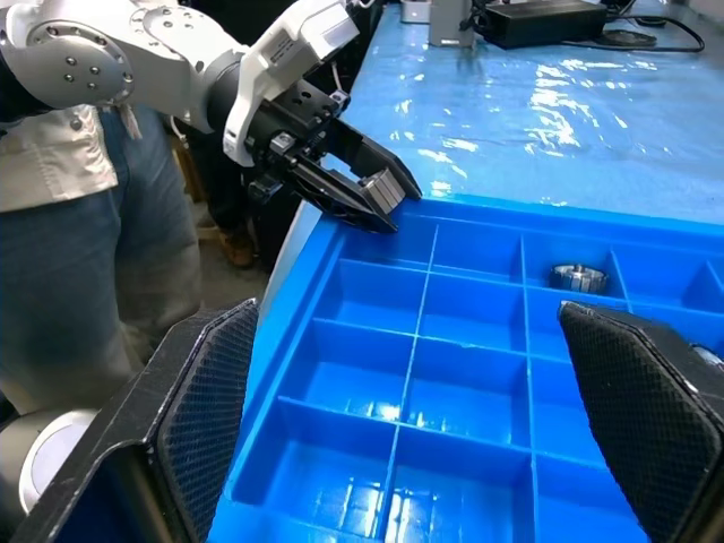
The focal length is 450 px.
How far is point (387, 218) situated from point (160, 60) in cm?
16.2

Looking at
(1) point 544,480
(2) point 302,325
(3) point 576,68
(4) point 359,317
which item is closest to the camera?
(1) point 544,480

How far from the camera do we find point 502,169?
423 mm

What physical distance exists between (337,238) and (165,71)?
0.143 meters

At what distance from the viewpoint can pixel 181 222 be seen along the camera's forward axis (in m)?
0.703

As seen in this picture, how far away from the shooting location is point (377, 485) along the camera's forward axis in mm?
193

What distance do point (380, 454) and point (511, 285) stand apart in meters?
0.111

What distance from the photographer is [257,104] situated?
252 mm

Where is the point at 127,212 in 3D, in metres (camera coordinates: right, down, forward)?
(-0.308, -0.085, 0.603)

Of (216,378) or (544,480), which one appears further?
(544,480)

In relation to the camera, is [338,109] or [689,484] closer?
[689,484]

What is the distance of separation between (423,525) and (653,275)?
192 mm

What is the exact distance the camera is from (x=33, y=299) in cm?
47.2

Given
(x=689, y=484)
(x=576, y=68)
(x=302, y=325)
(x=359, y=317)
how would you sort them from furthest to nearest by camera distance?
(x=576, y=68), (x=359, y=317), (x=302, y=325), (x=689, y=484)

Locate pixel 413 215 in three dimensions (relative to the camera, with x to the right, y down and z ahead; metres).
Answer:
(0.037, -0.036, 0.278)

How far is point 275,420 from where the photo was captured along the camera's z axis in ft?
0.636

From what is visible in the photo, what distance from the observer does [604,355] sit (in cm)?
8.5

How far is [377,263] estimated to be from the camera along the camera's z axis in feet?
0.970

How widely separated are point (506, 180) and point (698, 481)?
1.238 feet

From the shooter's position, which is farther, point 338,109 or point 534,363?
point 338,109

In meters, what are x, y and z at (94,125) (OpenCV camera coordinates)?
(-0.258, -0.149, 0.439)

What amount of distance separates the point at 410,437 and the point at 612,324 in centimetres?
12.1

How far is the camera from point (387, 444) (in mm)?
192
